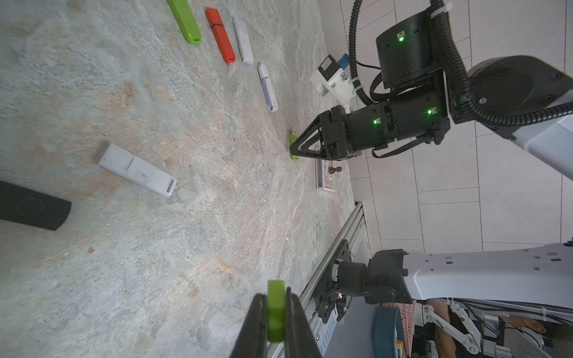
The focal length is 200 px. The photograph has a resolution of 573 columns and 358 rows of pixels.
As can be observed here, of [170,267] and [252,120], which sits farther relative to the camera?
[252,120]

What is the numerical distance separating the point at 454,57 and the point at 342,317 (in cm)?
45.2

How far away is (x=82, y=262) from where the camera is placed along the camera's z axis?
137 millimetres

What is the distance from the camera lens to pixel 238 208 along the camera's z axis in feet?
0.833

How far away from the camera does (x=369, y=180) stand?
67.6 cm

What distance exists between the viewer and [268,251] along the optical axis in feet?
0.960

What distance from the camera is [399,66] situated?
0.233m

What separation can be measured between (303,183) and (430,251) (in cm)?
56.5

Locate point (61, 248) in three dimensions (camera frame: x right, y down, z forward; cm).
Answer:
(-14.1, 3.7, 13.0)

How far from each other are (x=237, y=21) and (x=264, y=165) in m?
0.186

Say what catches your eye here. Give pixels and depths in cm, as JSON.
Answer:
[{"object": "green cover", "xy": [275, 312], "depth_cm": 7.9}]

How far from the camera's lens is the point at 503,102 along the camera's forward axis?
20.2 cm

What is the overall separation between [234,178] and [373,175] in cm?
55.5

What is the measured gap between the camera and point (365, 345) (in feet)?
1.878

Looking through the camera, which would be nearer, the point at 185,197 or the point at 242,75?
the point at 185,197

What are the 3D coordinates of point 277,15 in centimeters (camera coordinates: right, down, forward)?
(-0.1, -29.7, 36.6)

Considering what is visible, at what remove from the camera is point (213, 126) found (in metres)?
0.233

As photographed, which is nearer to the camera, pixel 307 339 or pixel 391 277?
pixel 307 339
